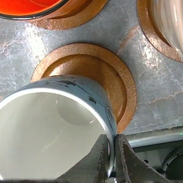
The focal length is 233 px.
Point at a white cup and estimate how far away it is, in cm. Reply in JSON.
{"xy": [44, 138], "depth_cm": 18.7}
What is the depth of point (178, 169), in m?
0.24
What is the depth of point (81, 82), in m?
0.16
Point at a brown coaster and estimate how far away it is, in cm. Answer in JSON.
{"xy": [103, 71], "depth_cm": 22.8}
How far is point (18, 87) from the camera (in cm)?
24.5
